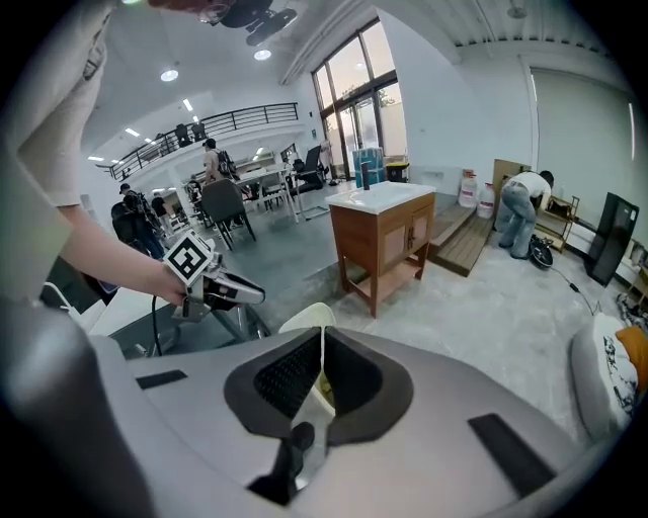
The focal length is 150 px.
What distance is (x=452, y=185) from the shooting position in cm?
206.5

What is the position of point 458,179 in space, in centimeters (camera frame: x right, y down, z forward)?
(222.4, -128.1, 192.8)

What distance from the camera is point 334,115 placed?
153.57 inches

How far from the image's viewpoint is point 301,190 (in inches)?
74.60

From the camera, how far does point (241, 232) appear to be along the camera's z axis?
224.3cm

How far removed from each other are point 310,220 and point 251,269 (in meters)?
1.10

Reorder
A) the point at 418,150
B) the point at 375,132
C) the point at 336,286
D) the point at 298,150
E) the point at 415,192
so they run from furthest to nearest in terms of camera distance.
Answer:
the point at 298,150, the point at 375,132, the point at 418,150, the point at 336,286, the point at 415,192

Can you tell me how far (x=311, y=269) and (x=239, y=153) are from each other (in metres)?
6.00

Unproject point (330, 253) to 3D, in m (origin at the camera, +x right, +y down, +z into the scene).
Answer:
(0.048, -0.023, 1.269)

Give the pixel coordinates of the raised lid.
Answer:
[309,319]

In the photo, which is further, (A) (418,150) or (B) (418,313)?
(A) (418,150)

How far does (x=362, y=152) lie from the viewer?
8.186 ft

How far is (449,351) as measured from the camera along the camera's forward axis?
0.67 metres

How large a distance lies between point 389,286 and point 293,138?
680.1 centimetres

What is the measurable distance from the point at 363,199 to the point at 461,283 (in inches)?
44.00

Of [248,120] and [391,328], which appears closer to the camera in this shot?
[391,328]

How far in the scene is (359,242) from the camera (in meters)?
0.80

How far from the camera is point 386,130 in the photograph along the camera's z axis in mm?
2917
